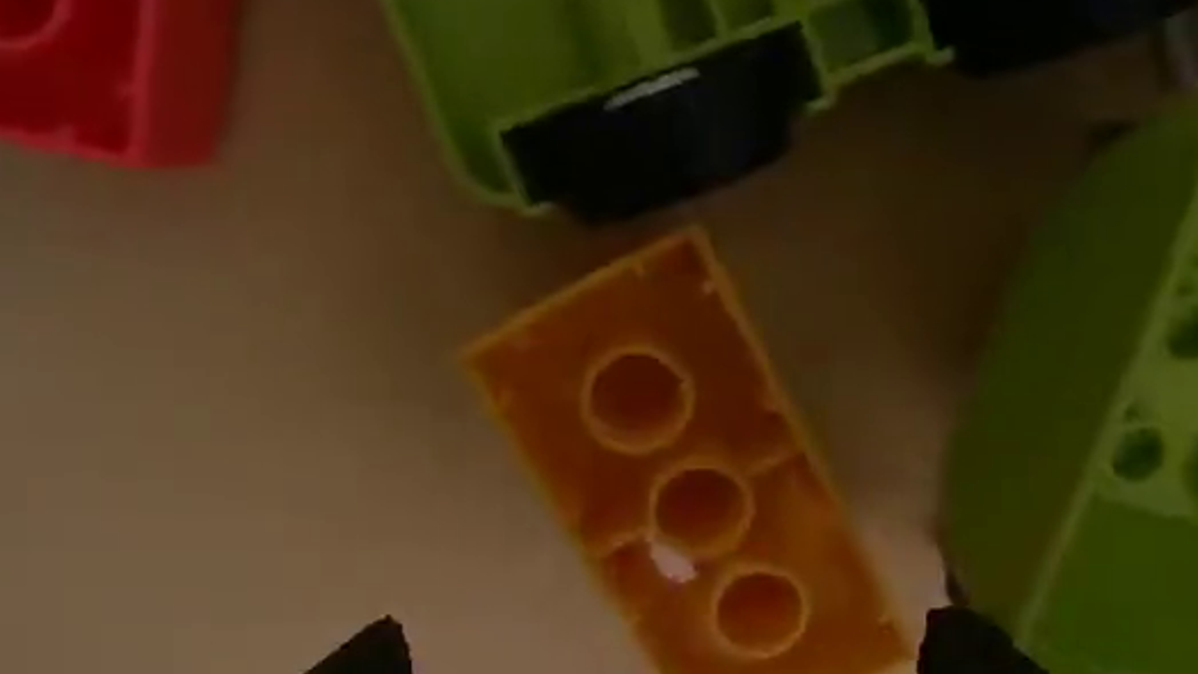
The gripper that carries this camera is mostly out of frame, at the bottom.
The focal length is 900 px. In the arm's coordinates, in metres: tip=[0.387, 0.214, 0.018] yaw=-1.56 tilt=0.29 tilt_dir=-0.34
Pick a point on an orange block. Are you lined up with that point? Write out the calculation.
Orange block: pixel (703, 572)
Where the gripper would land: (657, 579)
Error right in the picture ~ 0.006 m
Error up in the picture ~ 0.000 m
Picture right, in the arm's axes = (cos(yaw), sin(yaw)) = (cos(-1.56), sin(-1.56)) = (0.011, -1.000)
Picture up, in the arm's axes = (-sin(yaw), cos(yaw)) = (1.000, 0.011)
Move = error right * picture right + error up * picture up = 0.006 * (0.011, -1.000) + 0.000 * (1.000, 0.011) = (0.000, -0.006) m
New position = tip + move = (0.387, 0.214) + (0.000, -0.006) = (0.387, 0.208) m
Length of the move = sqrt(0.000**2 + (-0.006)**2) = 0.006 m
Lined up (within 0.02 m)? 0.006 < 0.02, so yes
